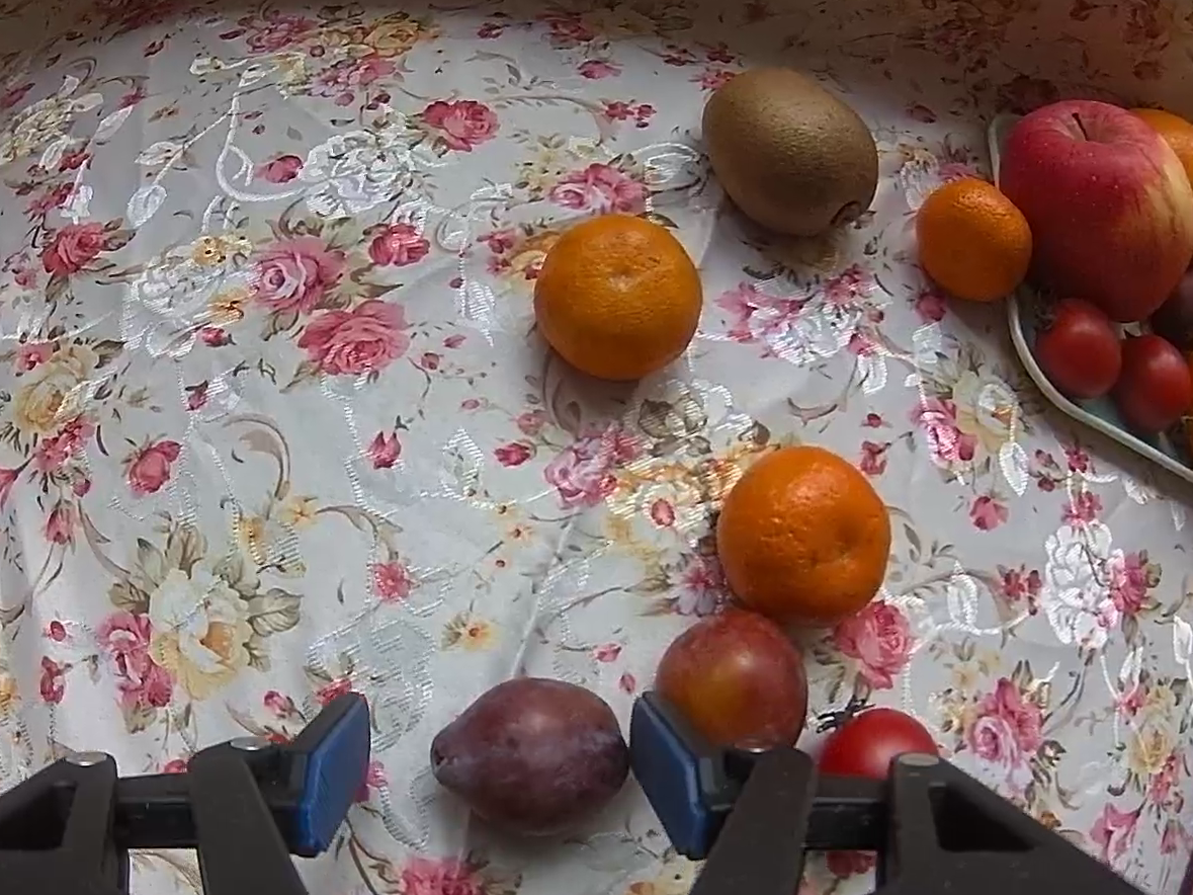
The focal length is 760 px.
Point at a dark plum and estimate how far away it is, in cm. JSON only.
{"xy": [531, 755], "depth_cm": 15.1}
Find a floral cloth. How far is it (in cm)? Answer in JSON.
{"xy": [109, 441], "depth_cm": 19.3}
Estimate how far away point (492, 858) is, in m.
0.169
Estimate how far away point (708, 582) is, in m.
0.188
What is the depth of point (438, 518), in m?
0.190
